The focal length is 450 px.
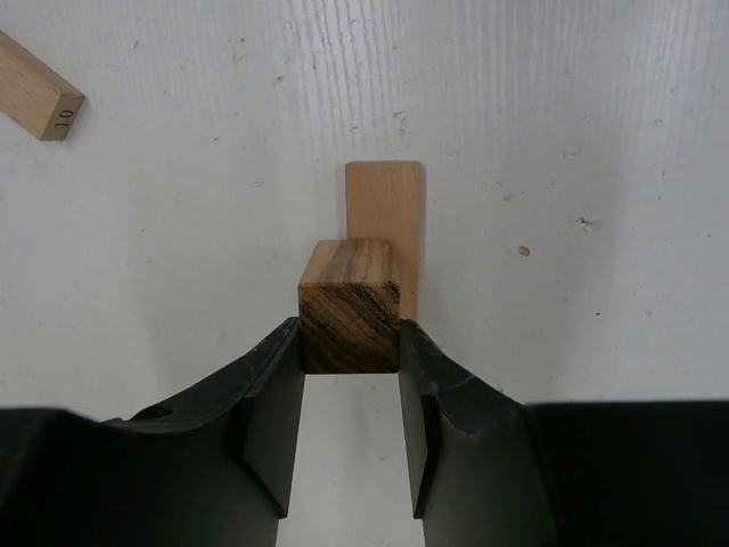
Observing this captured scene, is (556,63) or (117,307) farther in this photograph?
(117,307)

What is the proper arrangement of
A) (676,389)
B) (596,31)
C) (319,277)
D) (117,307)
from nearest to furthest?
(319,277) < (596,31) < (676,389) < (117,307)

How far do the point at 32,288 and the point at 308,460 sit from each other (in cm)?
17.1

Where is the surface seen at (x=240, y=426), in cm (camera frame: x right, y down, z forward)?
(-2.1, 2.5, 7.5)

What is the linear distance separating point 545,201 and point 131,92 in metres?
0.18

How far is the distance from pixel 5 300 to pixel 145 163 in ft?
0.38

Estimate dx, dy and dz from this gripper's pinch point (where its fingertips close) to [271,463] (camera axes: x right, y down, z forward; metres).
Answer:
(-0.015, 0.024, -0.053)

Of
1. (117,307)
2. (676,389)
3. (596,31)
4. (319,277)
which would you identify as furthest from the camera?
(117,307)

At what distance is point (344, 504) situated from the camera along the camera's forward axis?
252 mm

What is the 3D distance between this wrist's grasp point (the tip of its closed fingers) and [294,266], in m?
0.07

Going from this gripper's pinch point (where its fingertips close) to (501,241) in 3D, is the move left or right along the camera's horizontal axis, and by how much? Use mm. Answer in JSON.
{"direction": "right", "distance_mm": 64}

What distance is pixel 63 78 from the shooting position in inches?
7.58

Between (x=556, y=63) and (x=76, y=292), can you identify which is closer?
(x=556, y=63)

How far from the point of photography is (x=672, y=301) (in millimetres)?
193

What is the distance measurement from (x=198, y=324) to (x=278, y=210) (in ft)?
0.24

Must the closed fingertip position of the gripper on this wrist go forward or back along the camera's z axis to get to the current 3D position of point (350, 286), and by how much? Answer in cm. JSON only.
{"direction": "back", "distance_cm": 1.9}

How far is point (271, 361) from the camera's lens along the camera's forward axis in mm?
104

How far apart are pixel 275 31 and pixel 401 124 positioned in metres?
0.06

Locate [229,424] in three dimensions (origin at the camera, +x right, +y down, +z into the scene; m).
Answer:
(-0.022, 0.023, 0.070)

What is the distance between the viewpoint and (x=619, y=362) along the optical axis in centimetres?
20.5

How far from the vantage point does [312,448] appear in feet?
0.79

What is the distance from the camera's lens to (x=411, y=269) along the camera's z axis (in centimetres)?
19.6

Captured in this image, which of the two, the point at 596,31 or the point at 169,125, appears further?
the point at 169,125

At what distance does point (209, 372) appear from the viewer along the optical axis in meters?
0.23

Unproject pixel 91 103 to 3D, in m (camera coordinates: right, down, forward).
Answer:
(-0.122, -0.078, 0.195)

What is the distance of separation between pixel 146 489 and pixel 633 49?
7.92 inches

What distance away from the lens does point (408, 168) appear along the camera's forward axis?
182mm
